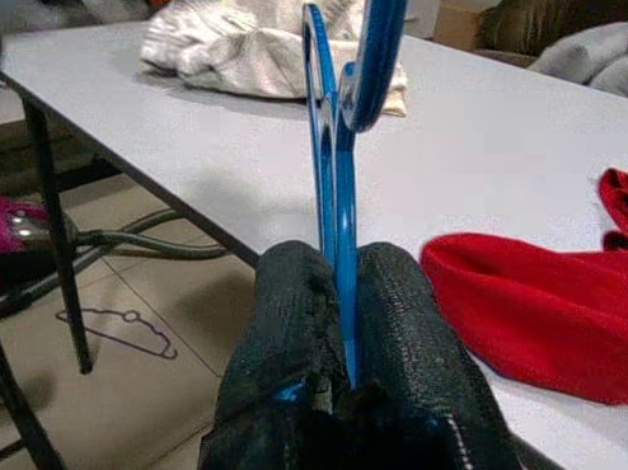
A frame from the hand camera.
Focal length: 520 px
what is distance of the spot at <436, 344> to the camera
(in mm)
Looks like 66 mm.

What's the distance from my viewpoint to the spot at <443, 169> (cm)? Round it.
The spot at <443, 169> sits about 49 cm away.

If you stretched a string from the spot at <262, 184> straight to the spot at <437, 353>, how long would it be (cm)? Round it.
Roughly 39 cm in a straight line.

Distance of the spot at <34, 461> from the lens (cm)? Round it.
81 cm or so.

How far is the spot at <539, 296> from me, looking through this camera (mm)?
It's 283 mm away.

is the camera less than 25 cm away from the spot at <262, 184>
No

